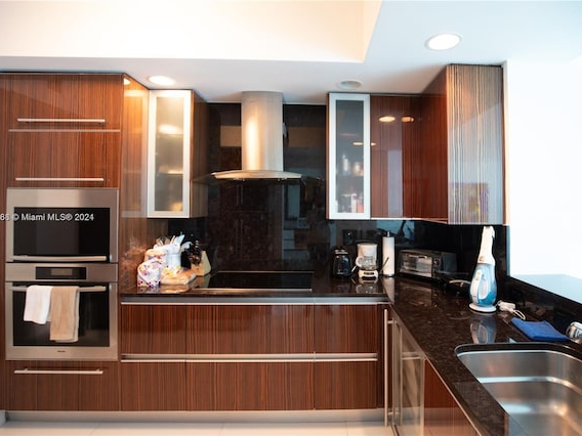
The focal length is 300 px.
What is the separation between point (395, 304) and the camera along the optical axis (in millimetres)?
1642

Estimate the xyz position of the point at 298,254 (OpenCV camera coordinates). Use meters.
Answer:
(0.06, 0.29, 2.40)

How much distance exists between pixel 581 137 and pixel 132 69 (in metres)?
2.59

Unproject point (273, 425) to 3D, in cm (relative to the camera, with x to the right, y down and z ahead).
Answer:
(-11, 128, 186)

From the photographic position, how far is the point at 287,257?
240 centimetres

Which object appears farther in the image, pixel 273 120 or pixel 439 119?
pixel 273 120

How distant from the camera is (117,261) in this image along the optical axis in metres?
1.79

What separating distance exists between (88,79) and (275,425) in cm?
238

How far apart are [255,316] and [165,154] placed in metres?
1.26

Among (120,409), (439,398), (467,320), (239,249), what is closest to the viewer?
(439,398)

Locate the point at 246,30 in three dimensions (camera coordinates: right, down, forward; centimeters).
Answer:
(-24, -102, 164)

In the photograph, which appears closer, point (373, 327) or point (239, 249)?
point (373, 327)

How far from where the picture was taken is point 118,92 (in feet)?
5.91

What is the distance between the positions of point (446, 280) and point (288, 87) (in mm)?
1603

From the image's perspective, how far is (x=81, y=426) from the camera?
1.86m

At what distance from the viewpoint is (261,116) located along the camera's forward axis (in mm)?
2086

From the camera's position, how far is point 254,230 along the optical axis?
2.41 metres

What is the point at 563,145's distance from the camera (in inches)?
66.5

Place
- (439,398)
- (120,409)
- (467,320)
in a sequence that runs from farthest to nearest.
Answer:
(120,409) > (467,320) > (439,398)

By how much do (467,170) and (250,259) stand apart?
5.26 feet

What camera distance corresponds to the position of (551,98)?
1.68 meters

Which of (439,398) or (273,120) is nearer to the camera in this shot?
(439,398)

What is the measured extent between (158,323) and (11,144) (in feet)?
4.49
